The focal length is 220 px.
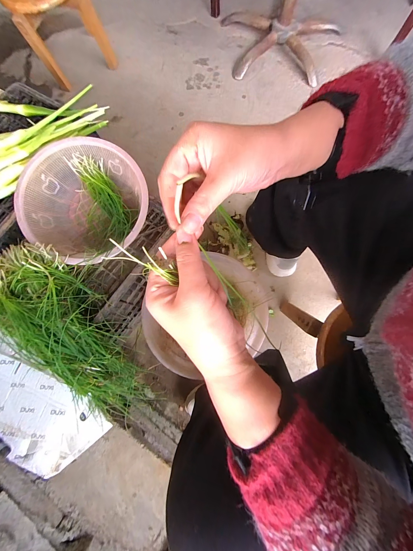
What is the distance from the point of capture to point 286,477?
0.162m

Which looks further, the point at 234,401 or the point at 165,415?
the point at 165,415

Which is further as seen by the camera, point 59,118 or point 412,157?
point 59,118

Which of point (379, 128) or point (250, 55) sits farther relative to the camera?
point (250, 55)

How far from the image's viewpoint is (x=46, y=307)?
1.403ft

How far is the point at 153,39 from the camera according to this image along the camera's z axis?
103.7 cm

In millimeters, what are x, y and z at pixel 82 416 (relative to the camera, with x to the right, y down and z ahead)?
(-262, 297, 463)

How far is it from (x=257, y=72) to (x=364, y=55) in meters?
0.490

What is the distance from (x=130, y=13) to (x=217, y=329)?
165.6 cm

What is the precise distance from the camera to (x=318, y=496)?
159mm

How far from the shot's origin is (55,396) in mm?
464

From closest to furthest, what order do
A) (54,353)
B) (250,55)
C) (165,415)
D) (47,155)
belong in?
(54,353), (47,155), (165,415), (250,55)

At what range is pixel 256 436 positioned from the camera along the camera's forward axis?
0.170 m

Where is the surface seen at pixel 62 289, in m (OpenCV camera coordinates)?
(-0.301, 0.030, 0.459)

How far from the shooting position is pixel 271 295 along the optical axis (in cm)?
71.8

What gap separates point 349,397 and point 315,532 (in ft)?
0.714

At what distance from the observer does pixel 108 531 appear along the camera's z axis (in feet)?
1.459

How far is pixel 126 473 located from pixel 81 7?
57.07 inches

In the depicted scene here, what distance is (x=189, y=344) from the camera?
181 millimetres

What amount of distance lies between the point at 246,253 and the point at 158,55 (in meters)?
1.039

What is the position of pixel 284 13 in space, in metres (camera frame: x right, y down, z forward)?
(0.315, -1.053, 0.881)

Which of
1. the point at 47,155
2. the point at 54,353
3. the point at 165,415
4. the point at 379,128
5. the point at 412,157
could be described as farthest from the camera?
the point at 165,415

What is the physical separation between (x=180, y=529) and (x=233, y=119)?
1149 millimetres
